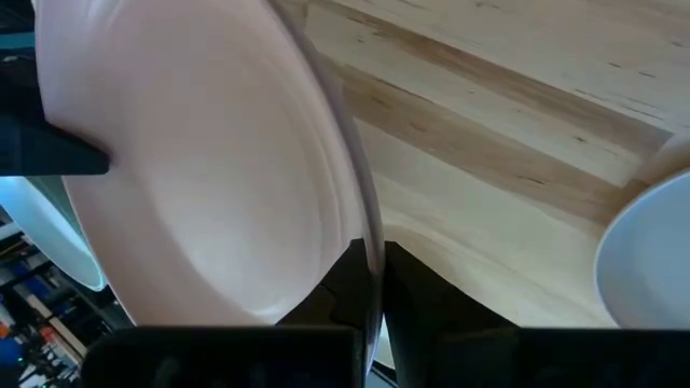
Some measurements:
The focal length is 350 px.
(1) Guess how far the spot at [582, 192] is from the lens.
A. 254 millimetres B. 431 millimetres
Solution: A
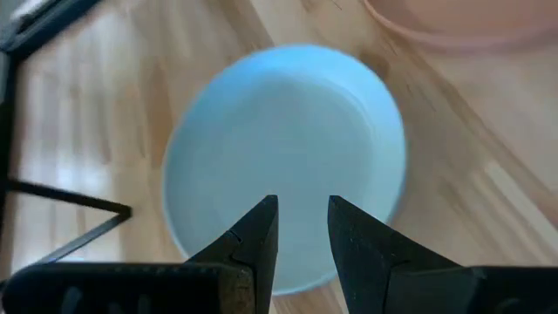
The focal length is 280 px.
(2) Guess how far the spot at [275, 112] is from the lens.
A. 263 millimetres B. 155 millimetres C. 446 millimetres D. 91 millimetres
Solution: A
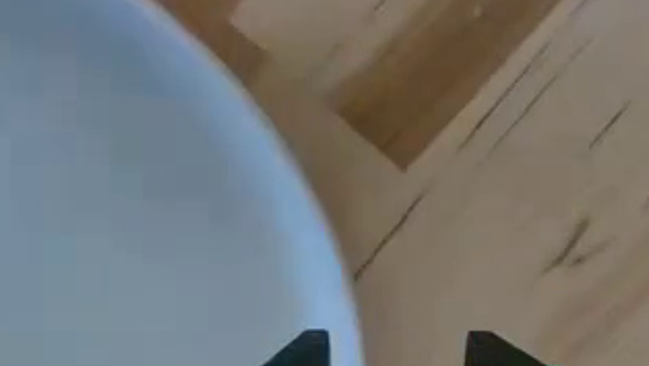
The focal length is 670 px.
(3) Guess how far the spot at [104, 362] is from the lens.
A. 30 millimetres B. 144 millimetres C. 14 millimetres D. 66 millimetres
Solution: B
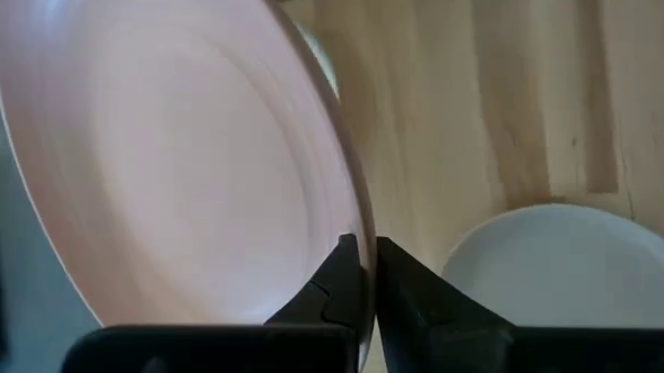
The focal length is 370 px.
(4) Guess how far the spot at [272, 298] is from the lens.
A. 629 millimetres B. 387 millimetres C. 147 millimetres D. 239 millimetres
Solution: C
